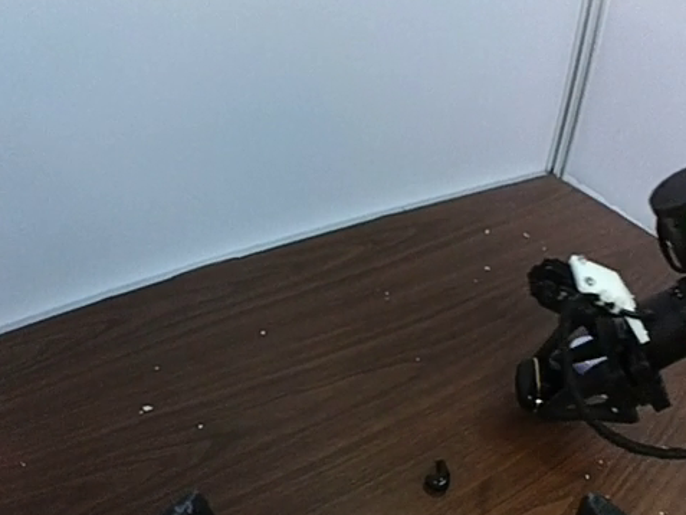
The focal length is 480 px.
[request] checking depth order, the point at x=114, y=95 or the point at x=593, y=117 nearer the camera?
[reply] The point at x=114, y=95
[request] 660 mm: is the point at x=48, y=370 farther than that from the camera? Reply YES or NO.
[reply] NO
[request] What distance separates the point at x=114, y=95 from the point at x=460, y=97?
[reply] 466 mm
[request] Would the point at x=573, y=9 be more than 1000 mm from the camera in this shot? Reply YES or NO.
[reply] NO
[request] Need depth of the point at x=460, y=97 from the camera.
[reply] 664 mm
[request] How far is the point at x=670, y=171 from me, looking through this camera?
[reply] 659 mm
